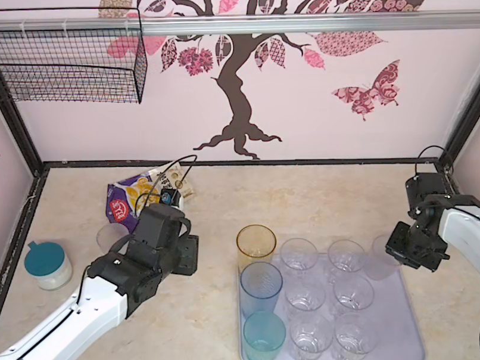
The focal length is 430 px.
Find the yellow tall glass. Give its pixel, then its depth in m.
(258, 244), 0.905 m
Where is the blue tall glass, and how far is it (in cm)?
(256, 294), 81.7 cm
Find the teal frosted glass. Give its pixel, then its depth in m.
(264, 333), 0.897 m
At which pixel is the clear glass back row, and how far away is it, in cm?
(349, 298), 95.6 cm
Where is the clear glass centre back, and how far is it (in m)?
(355, 340), 0.893 m
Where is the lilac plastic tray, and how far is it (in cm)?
(325, 310), 94.9 cm
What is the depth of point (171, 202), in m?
0.73
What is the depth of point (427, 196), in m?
0.72
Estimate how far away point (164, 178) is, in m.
1.16
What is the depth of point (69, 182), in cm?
119.6
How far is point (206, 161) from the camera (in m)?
1.26
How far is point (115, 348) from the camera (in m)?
0.90
